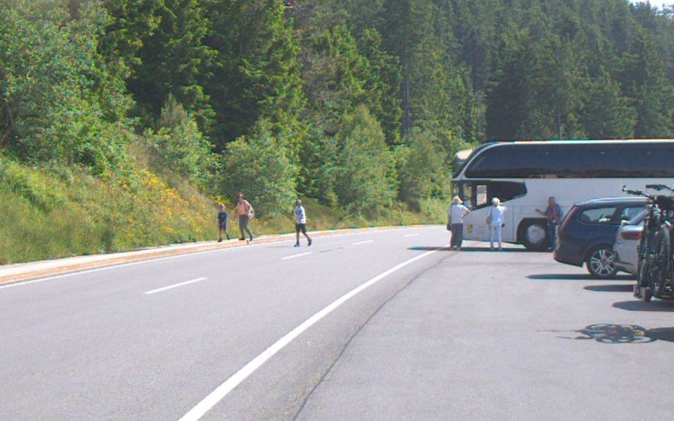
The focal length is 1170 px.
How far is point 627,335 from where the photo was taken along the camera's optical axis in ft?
42.6

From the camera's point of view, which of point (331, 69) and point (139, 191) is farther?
point (331, 69)

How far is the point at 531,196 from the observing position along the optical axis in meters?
38.6

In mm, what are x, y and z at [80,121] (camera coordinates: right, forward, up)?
(-9205, 41442, 3040)

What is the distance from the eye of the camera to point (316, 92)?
7844cm

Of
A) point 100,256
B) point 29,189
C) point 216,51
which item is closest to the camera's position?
point 100,256

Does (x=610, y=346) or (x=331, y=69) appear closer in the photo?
(x=610, y=346)

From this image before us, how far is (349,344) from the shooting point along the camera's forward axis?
39.6 ft

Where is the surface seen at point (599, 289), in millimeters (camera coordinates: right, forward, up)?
(4293, 19633, -1239)

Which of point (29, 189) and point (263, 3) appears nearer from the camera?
point (29, 189)

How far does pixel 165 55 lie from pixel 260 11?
21.5ft

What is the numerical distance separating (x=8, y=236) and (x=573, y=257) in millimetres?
13993

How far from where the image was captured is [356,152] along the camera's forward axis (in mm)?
79176

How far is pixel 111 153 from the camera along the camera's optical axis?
141 ft

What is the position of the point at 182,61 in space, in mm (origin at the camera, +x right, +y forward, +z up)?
(-8566, 64112, 7860)

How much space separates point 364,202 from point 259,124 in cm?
1764

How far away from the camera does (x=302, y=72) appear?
78164 mm

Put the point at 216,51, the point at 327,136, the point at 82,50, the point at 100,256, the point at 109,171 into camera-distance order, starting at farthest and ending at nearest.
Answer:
the point at 327,136
the point at 216,51
the point at 109,171
the point at 82,50
the point at 100,256

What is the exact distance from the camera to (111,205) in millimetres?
40157

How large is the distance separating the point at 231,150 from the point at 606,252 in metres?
37.5

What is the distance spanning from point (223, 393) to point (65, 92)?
2818 cm

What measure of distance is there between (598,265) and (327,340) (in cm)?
1191

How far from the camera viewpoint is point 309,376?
986 centimetres
